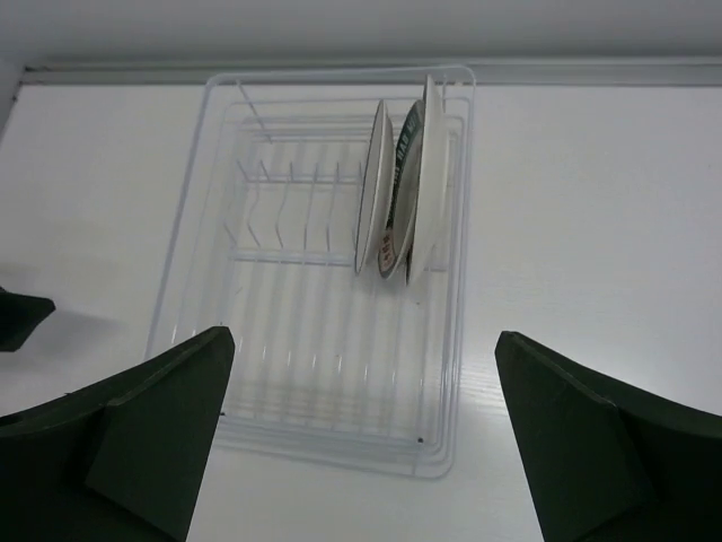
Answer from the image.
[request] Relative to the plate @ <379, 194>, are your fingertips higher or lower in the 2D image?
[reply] lower
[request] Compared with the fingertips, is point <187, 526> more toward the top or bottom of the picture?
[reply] bottom
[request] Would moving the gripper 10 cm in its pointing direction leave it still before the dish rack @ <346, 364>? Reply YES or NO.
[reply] YES
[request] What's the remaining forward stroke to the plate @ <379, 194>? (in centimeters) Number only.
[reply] 25.5
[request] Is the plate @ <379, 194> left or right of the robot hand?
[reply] right
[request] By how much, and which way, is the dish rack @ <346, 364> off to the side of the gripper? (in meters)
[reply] left by 0.021
